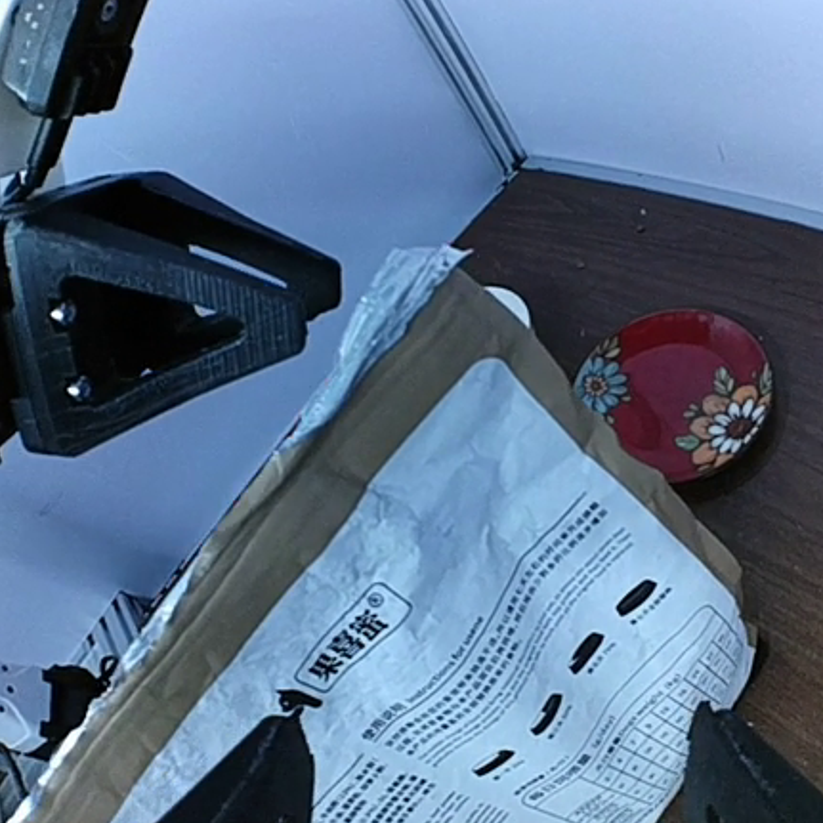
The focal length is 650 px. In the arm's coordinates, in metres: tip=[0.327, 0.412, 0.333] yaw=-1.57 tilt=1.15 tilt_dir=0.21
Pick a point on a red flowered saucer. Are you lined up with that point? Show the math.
Red flowered saucer: at (682, 380)
Going straight down, the gripper lands at: (722, 807)
Offset right in the image ≈ 0.025 m, ignoring height (the point only appears left of the landing spot because of the viewpoint)
Offset up in the image ≈ 0.304 m
Image right, in the arm's axes = (cos(yaw), sin(yaw)) = (cos(-1.57), sin(-1.57)) = (0.001, -1.000)
Image up, in the arm's axes = (-sin(yaw), cos(yaw)) = (1.000, 0.001)
Move = offset right × image right + offset up × image up = 0.025 × (0.001, -1.000) + 0.304 × (1.000, 0.001) = (0.304, -0.025) m
New position = tip + move = (0.327, 0.412) + (0.304, -0.025) = (0.631, 0.387) m
Length of the move = √(0.304² + (-0.025)²) = 0.305 m
Lined up (within 0.02 m)? 0.305 ≥ 0.02, so no
